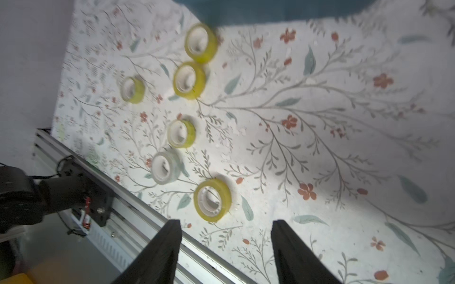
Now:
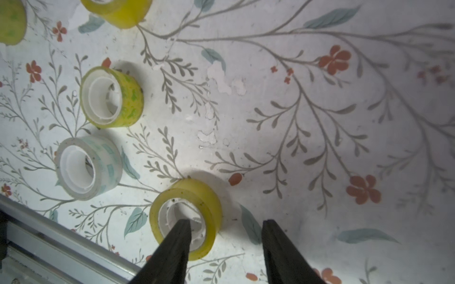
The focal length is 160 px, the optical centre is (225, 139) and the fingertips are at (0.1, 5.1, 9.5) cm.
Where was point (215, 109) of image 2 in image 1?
[231, 142]
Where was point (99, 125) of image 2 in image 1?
[174, 146]
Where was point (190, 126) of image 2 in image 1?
[218, 150]
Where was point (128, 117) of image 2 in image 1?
[187, 143]
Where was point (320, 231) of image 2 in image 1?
[284, 215]
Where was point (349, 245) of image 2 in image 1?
[300, 225]
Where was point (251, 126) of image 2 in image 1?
[248, 152]
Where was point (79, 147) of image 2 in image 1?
[163, 156]
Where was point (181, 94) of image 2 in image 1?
[214, 133]
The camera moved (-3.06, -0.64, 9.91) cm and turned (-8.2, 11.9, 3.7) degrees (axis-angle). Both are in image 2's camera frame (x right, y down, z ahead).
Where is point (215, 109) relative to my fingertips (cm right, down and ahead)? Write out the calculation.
Same point in image 1: (231, 142)
Lens distortion: small
With the camera's turn undone = (231, 142) rotated by (8.2, -11.9, -3.7) degrees = (197, 120)
Disparity in x = 197 - 215 = -18 px
Pixels from centre = 197 - 225 = -28 px
Depth = (focal length * move right - pixels from centre * move ahead) / disparity = (160 * (-3.06) - (-28) * 9.91) / (-18) = (-489.6 - (-277.48)) / (-18) = -212.12 / (-18) = 11.8 cm
Right of the camera = (x - centre x) * depth / focal length = (215 - 225) * 11.8 / 160 = -0.7 cm
Down from the camera = (y - centre y) * depth / focal length = (109 - 139) * 11.8 / 160 = -2.2 cm
From the fingertips = (right, down, depth) - fingertips = (-0.7, -2.2, 11.8) - (0.1, 5.1, 9.5) = (-0.8, -7.3, 2.3) cm
Between the fingers? no
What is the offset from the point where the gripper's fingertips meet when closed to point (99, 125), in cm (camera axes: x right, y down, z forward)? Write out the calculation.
Same point in image 1: (174, 146)
Lens distortion: small
With the camera's turn undone = (174, 146) rotated by (8.2, -11.9, -3.7) degrees = (134, 127)
Disparity in x = 134 - 99 = 35 px
Pixels from centre = 134 - 225 = -91 px
Depth = (focal length * move right - pixels from centre * move ahead) / disparity = (160 * (-3.06) - (-91) * 9.91) / 35 = (-489.6 - (-901.81)) / 35 = 412.21 / 35 = 11.8 cm
Right of the camera = (x - centre x) * depth / focal length = (99 - 225) * 11.8 / 160 = -9.3 cm
Down from the camera = (y - centre y) * depth / focal length = (125 - 139) * 11.8 / 160 = -1.0 cm
From the fingertips = (right, down, depth) - fingertips = (-9.3, -1.0, 11.8) - (0.1, 5.1, 9.5) = (-9.4, -6.1, 2.3) cm
Between the fingers? no
